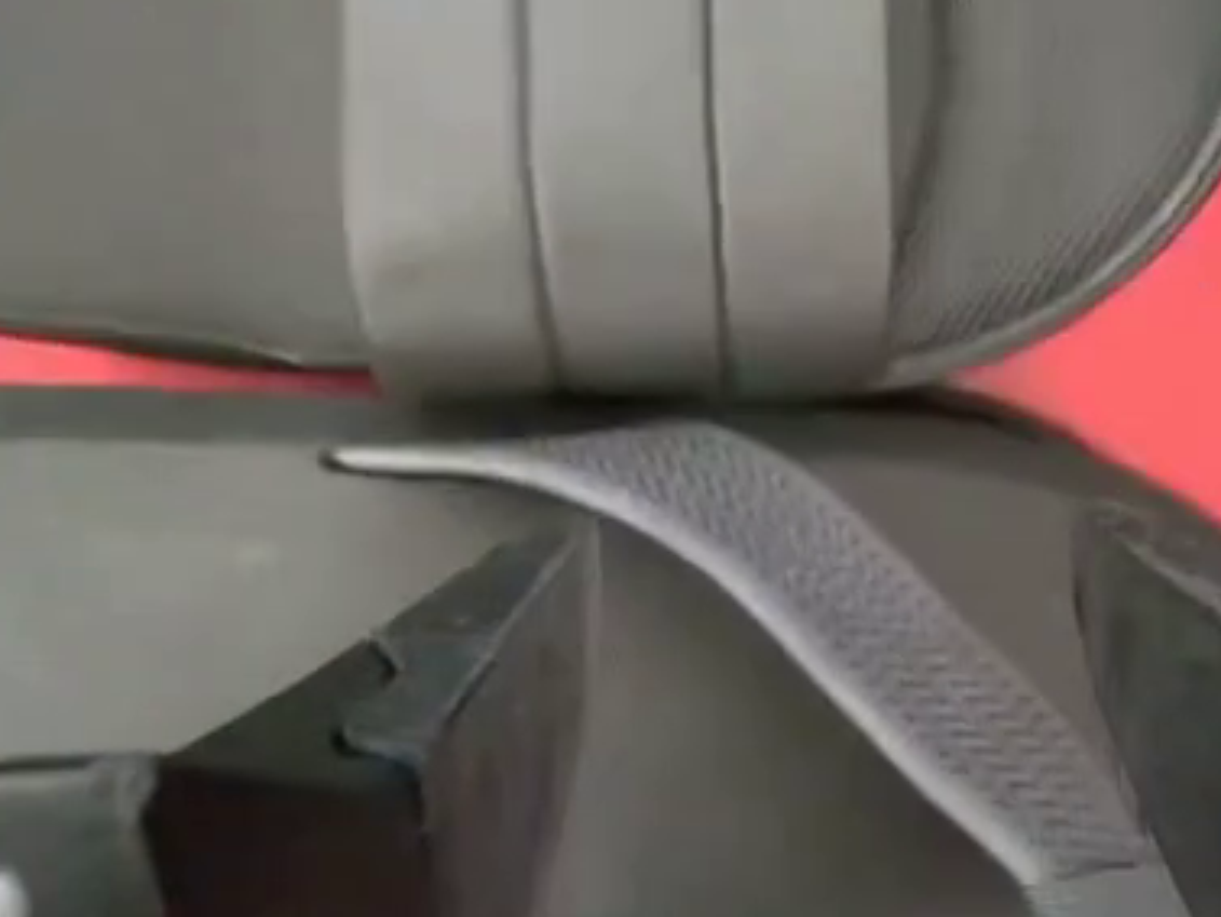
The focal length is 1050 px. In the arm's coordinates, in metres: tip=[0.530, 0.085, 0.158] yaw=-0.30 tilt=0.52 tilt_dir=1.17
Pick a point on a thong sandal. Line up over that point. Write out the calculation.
Thong sandal: at (798, 588)
Where the gripper would land: (802, 538)
Gap right in the picture ≈ -0.001 m
Gap up in the picture ≈ -0.007 m
Picture right, in the arm's axes = (cos(yaw), sin(yaw)) = (cos(-0.30), sin(-0.30)) = (0.955, -0.296)
Picture up, in the arm's axes = (-sin(yaw), cos(yaw)) = (0.296, 0.955)
Move = gap right * picture right + gap up * picture up = -0.001 * (0.955, -0.296) + (-0.007) * (0.296, 0.955) = (-0.003, -0.006) m
New position = tip + move = (0.530, 0.085) + (-0.003, -0.006) = (0.527, 0.079) m
Length of the move = sqrt((-0.003)^2 + (-0.006)^2) = 0.007 m
Lined up before the move (within 0.02 m)? 0.007 < 0.02, so yes
